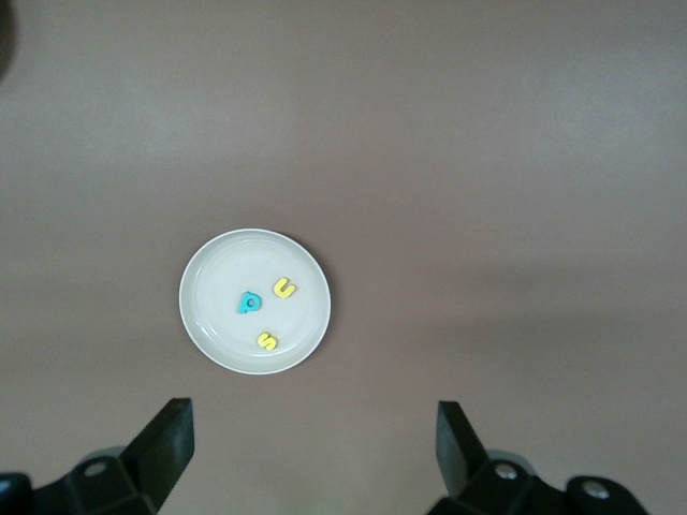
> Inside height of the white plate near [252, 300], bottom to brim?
approx. 1.8cm
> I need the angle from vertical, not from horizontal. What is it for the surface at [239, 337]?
approx. 87°
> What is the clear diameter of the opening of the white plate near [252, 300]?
approx. 18.8cm
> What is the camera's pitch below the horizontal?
approx. 79°
